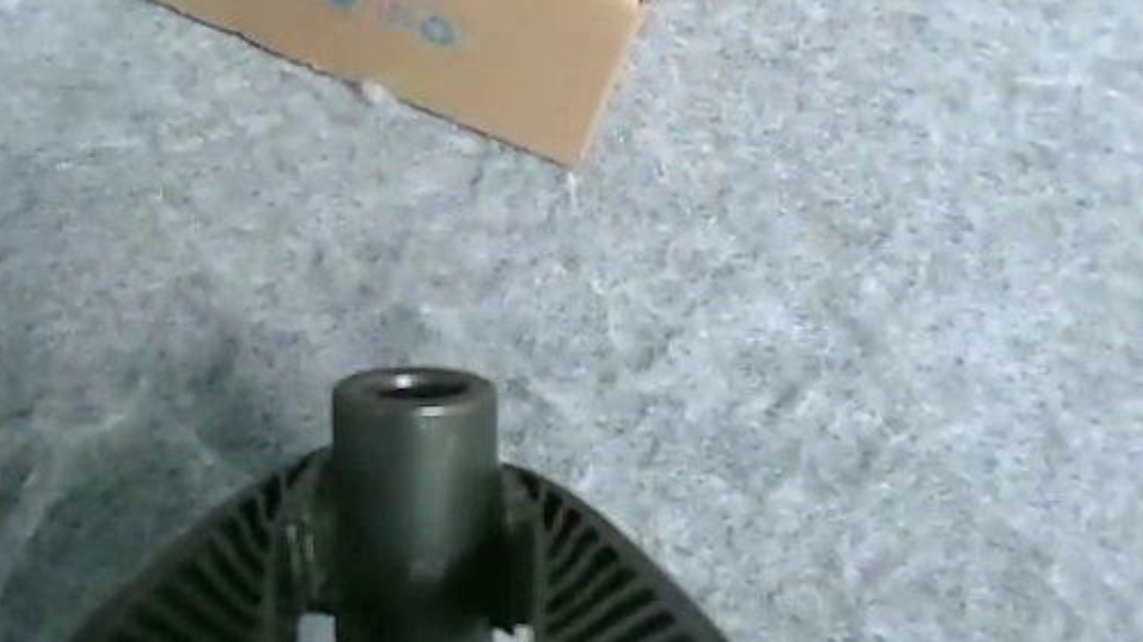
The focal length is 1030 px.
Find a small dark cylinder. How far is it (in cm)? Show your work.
Position in the image: (414, 476)
Edge pixels: (338, 545), (491, 538)
Size in the image = √((491 - 338)² + (545 - 538)²) = 153 px
Physical size ≈ 1.7 cm
Depth = focal length · physical size / size in the image = 1030 · 1.7 / 153 = 11.4 cm
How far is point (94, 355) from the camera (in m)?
0.193
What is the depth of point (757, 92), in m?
0.257
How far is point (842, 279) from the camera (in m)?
0.229
